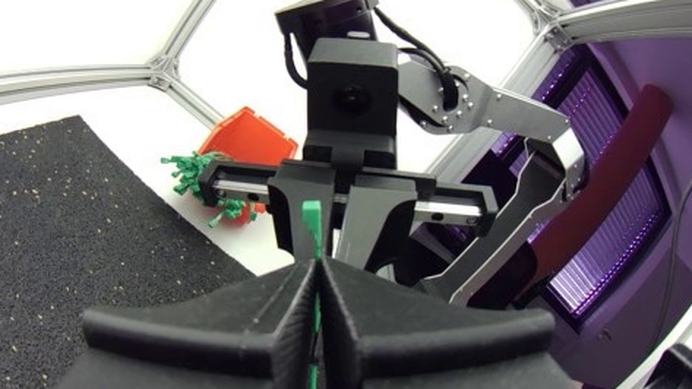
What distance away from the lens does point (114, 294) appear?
0.27 m

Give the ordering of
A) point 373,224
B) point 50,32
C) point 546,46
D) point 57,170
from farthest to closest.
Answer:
1. point 546,46
2. point 50,32
3. point 57,170
4. point 373,224

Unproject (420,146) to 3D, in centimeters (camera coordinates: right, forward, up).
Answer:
(18.2, 78.7, 11.4)

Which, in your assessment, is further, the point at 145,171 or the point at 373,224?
the point at 145,171

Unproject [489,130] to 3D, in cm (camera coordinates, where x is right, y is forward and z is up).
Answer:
(34.2, 72.6, 14.5)

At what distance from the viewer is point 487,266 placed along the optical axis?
0.42 m

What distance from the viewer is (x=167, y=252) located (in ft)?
1.21

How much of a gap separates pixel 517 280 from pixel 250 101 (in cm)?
134.4

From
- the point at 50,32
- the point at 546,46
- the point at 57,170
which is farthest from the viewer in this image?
the point at 546,46

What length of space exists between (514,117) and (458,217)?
24.9 cm

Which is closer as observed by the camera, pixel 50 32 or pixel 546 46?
pixel 50 32

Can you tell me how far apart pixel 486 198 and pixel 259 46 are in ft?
2.36

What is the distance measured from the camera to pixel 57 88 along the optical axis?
1.294 feet

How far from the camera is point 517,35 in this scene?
681 millimetres

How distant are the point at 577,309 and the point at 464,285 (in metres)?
3.76

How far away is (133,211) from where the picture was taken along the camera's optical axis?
0.37 meters

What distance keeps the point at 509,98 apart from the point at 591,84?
288.1cm

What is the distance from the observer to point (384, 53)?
0.15 meters

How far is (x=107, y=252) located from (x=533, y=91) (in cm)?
88.2

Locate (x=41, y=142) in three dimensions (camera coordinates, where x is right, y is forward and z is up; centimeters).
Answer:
(-40.9, 30.3, 6.3)

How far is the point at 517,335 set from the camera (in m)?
0.04

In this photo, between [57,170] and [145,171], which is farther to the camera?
[145,171]

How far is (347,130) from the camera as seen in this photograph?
0.563ft
